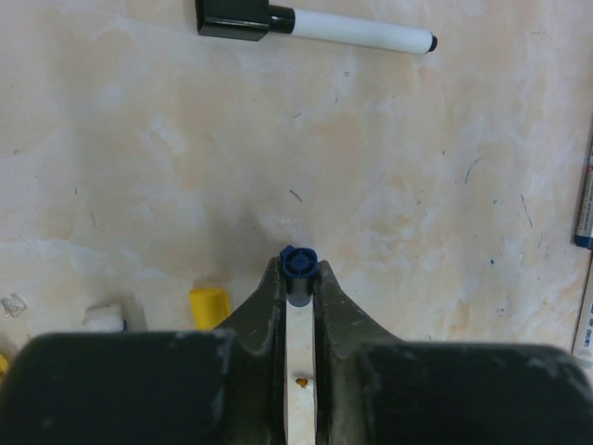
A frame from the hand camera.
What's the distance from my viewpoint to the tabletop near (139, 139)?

Close to 0.125 meters.

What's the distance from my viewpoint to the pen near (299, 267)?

Close to 0.120 meters.

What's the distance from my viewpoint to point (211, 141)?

Close to 0.135 meters.

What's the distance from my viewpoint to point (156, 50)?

Close to 0.123 meters.

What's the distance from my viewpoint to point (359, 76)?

Close to 0.157 meters.

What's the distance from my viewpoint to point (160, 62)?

Close to 0.124 meters.

